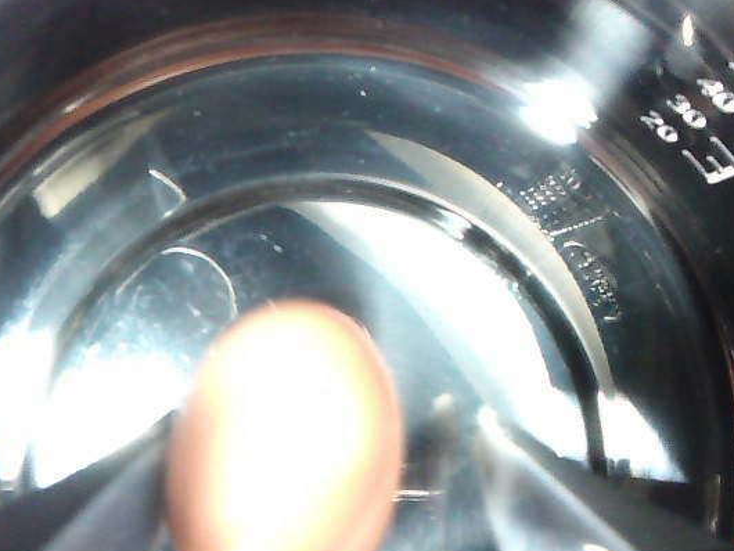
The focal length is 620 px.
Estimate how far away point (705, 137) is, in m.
0.104
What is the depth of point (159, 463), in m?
0.105
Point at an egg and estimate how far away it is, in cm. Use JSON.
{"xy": [284, 454], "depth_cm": 10.1}
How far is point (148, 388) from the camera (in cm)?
15.0
